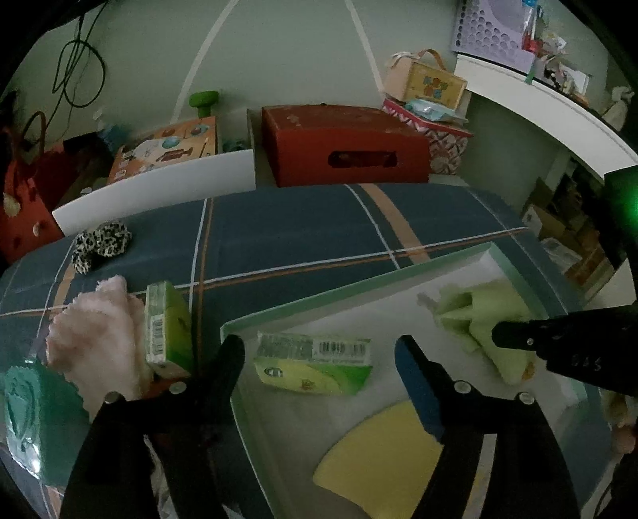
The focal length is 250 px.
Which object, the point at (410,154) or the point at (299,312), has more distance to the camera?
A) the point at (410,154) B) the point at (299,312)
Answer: A)
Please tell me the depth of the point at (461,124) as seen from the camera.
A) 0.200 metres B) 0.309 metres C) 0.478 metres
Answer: C)
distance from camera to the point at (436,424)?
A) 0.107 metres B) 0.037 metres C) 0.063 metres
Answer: C)
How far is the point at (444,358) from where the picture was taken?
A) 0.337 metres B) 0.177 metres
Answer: B)
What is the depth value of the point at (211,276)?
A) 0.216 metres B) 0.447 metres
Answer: A)
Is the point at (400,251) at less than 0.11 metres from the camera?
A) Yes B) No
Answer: B)
